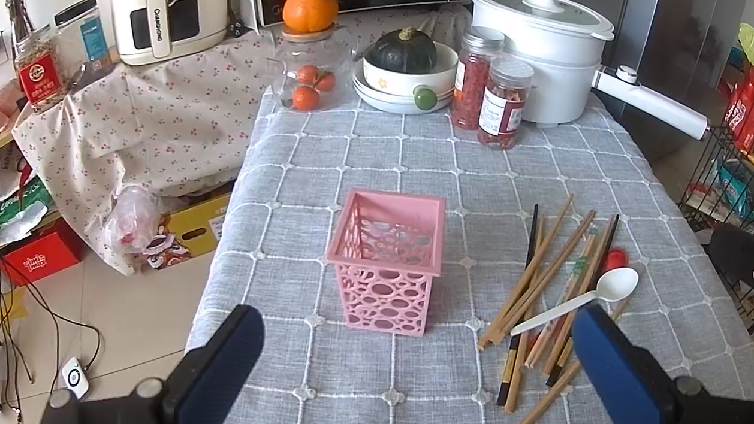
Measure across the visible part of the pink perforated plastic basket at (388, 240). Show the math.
Actual size ≈ 11.6 cm
Opposite edges: (376, 330), (391, 193)
Apparent size = √((391 − 376)² + (330 − 193)²) = 138 px
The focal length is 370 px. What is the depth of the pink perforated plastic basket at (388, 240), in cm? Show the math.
Distance = focal length × actual size / apparent size = 370 × 11.6 / 138 = 31.1 cm
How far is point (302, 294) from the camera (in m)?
0.330
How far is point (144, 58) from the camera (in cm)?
48.4
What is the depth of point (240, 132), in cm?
66.6
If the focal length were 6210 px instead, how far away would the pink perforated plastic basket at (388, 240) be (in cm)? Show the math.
Distance = focal length × actual size / apparent size = 6210 × 11.6 / 138 = 522.0 cm
